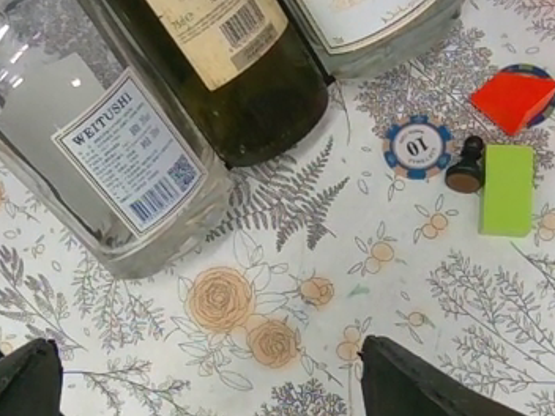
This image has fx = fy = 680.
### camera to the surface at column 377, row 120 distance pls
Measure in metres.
approximately 0.428 m

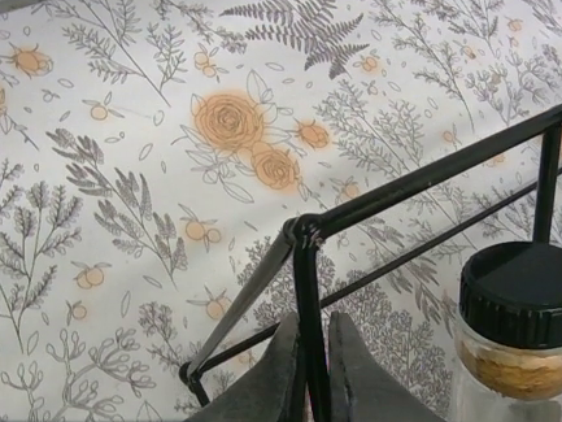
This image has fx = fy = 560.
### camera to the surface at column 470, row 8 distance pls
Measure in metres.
approximately 0.477 m

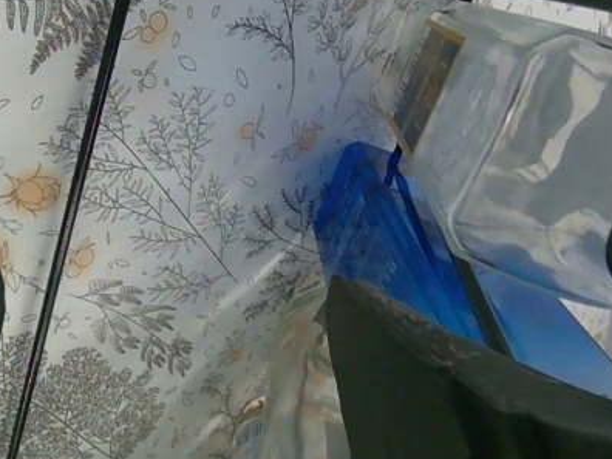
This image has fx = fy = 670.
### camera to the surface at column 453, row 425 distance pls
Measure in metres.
approximately 0.089 m

